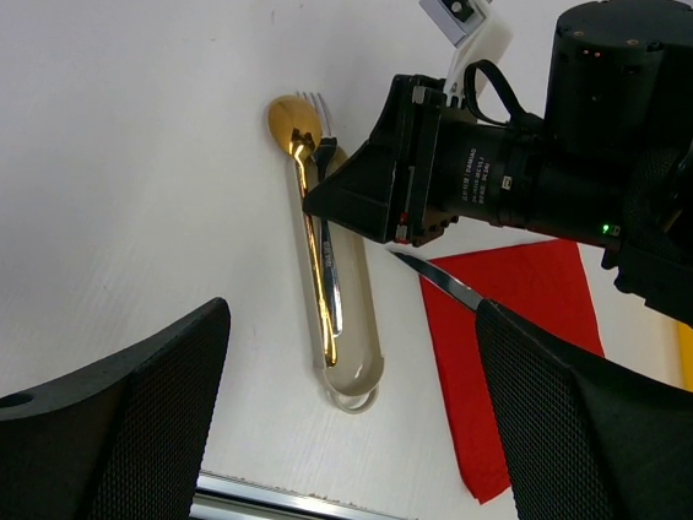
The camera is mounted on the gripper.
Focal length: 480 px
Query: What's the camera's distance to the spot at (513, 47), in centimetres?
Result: Roughly 49.1 cm from the viewpoint.
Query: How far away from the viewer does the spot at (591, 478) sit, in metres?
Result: Roughly 0.082 m from the viewpoint.
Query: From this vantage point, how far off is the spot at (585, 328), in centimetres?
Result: Somewhere near 47.4 cm.
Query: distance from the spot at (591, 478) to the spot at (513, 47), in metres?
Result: Around 0.501 m.
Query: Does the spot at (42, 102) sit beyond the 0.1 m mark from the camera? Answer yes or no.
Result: Yes
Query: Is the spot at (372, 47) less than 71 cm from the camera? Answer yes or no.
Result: Yes
